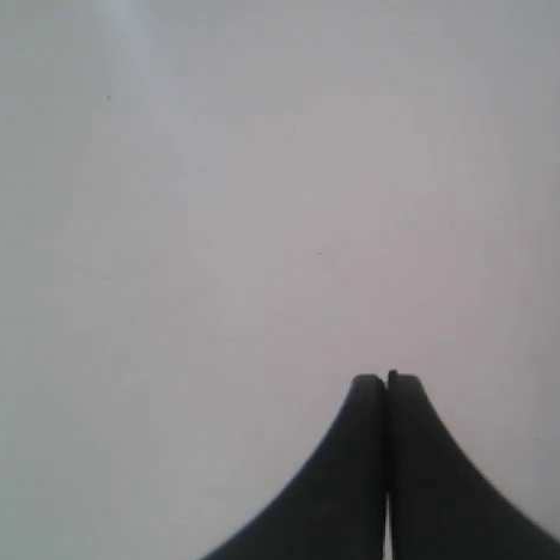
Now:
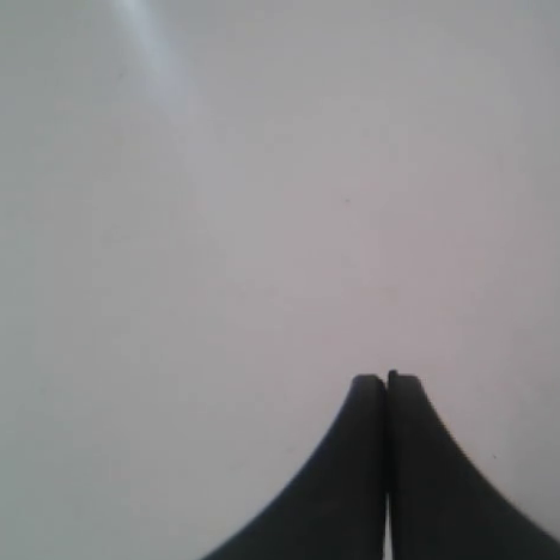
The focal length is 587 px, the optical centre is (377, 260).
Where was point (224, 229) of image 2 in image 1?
[211, 278]
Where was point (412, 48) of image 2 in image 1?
[382, 101]
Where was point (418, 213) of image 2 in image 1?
[379, 276]
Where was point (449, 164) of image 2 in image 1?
[408, 229]
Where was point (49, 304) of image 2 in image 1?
[58, 343]
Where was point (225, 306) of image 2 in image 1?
[213, 355]
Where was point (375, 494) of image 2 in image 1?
on the gripper
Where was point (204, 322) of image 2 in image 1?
[195, 369]
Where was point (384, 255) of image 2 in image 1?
[349, 315]
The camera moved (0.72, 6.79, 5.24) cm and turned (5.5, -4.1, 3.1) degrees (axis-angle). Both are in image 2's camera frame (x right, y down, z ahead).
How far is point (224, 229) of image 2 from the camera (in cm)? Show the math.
In image 1: (211, 278)
Lens distortion: small
Without the rotation = (211, 278) rotated by (-5.5, 4.1, -3.1) degrees = (257, 342)
Parallax in y = 342 - 229 = 113 px
Pixels from centre = 342 - 260 = 82 px
Depth = (focal length · move down - pixels from centre · move ahead) / parallax = (587 · 6.79 - 82 · 5.24) / 113 = (3985.73 - 429.68) / 113 = 3556.05 / 113 = 31.5 cm
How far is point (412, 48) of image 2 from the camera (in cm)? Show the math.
In image 1: (382, 101)
Lens distortion: small
Without the rotation = (382, 101) rotated by (-5.5, 4.1, -3.1) degrees = (417, 159)
Parallax in y = 159 - 48 = 111 px
Pixels from centre = 159 - 260 = -101 px
Depth = (focal length · move down - pixels from centre · move ahead) / parallax = (587 · 6.79 - (-101) · 5.24) / 111 = (3985.73 - (-529.24)) / 111 = 4514.97 / 111 = 40.7 cm
